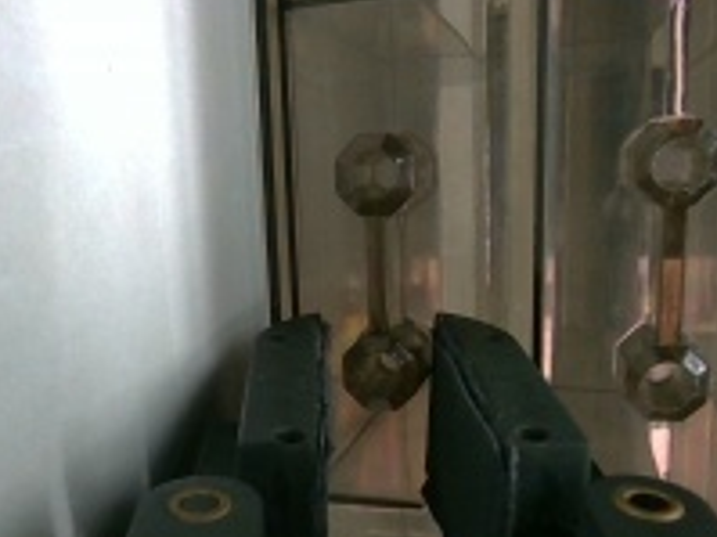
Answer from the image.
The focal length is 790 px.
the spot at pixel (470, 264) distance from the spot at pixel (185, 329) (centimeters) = 3.5
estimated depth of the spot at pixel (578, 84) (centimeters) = 9.9
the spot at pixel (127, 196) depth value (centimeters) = 7.9
